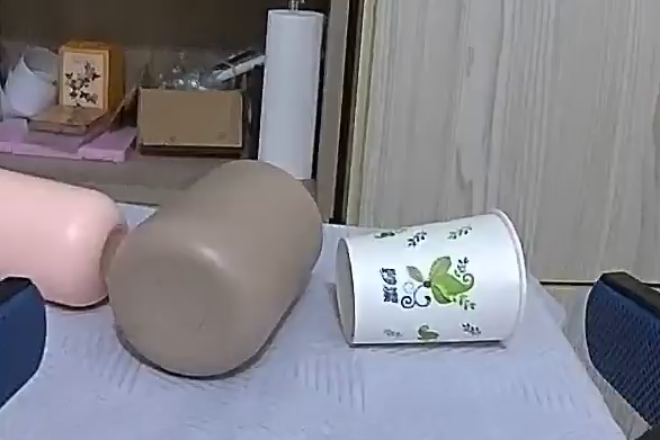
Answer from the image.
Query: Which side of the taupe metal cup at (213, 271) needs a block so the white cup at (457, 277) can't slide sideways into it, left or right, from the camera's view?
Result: right
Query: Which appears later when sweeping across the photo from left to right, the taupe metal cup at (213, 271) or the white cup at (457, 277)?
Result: the white cup
